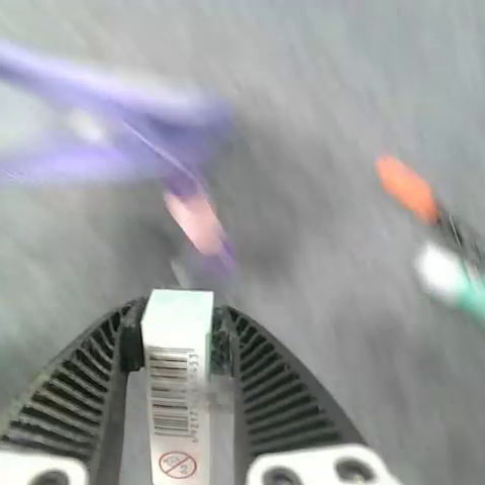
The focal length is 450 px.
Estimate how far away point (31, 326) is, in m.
0.305
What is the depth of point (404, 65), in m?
0.347
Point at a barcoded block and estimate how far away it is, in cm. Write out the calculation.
Location: (174, 390)
Edge pixels: (147, 386), (207, 386)
Span in the image = 207 - 147 = 60 px
Actual span ~ 1.6 cm
Depth = focal length * actual span / span in the image = 450 * 1.6 / 60 = 12.0 cm
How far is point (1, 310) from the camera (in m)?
0.310
